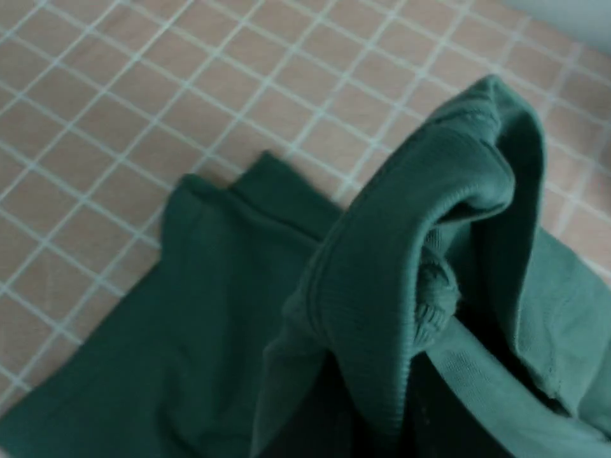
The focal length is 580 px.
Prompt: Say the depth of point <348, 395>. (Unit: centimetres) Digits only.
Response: 9.2

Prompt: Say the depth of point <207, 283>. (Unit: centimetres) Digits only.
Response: 37.8

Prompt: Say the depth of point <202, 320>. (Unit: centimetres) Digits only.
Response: 36.6

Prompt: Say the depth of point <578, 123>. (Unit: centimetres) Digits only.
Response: 42.8

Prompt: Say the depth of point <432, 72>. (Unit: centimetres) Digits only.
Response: 45.1

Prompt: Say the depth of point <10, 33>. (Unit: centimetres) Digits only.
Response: 47.4

